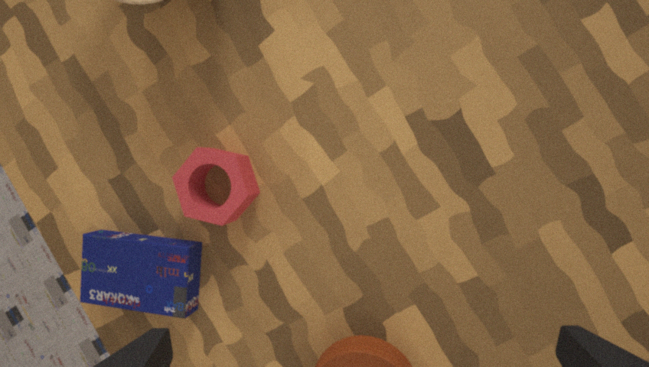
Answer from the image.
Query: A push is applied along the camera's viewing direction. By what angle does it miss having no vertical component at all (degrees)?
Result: 79 degrees
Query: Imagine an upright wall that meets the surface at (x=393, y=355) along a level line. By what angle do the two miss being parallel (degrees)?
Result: 0 degrees
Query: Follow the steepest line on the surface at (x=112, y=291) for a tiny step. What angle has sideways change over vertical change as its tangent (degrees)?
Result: 90 degrees
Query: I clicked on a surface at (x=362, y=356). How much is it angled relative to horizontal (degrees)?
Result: 2 degrees
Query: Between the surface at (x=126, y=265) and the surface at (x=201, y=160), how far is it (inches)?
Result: 3.0 inches
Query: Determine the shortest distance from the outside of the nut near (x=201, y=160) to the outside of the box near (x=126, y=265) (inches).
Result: 0.7 inches
